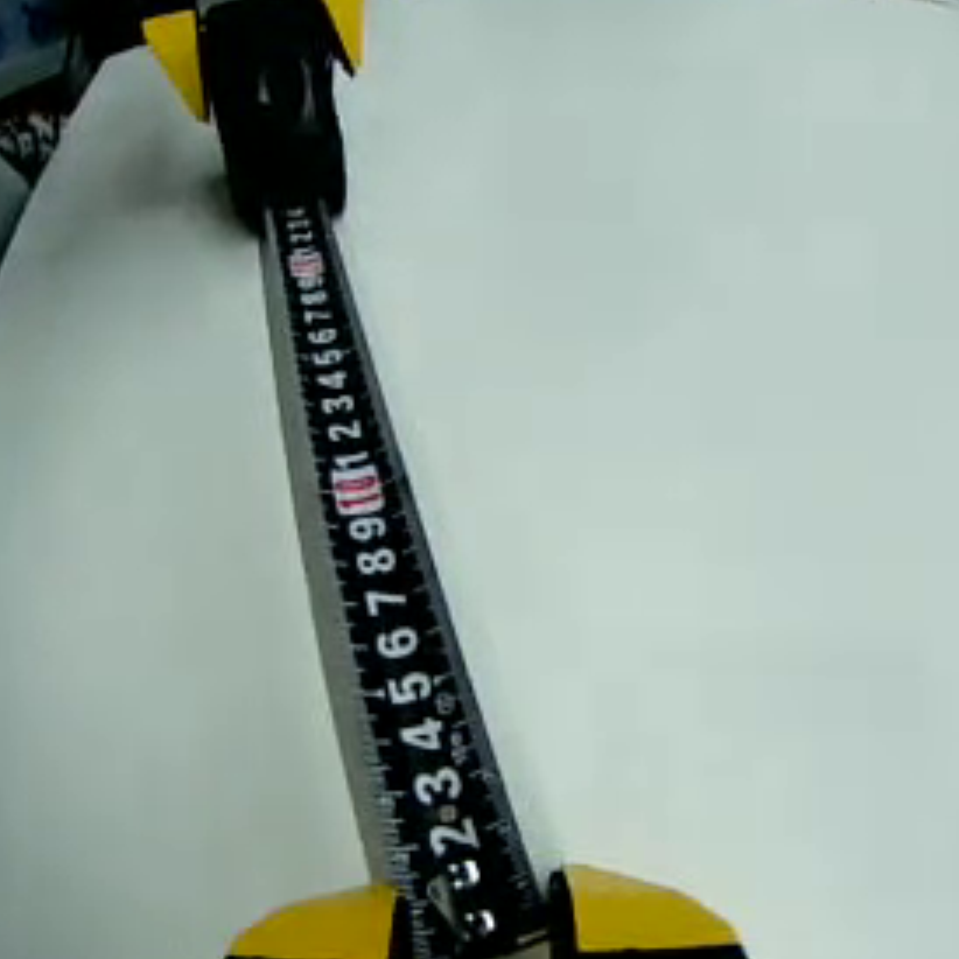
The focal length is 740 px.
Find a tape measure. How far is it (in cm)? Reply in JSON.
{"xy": [442, 831], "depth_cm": 12.1}
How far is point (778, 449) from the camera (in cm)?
18.9
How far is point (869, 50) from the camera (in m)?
0.432
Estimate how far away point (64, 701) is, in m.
0.152
